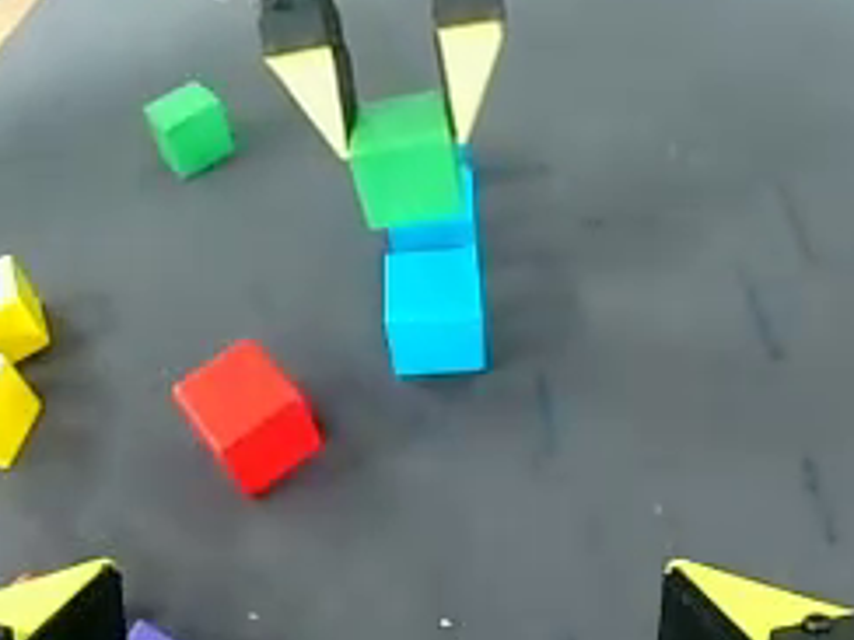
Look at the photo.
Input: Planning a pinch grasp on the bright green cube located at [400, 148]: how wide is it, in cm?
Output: 3.0 cm.
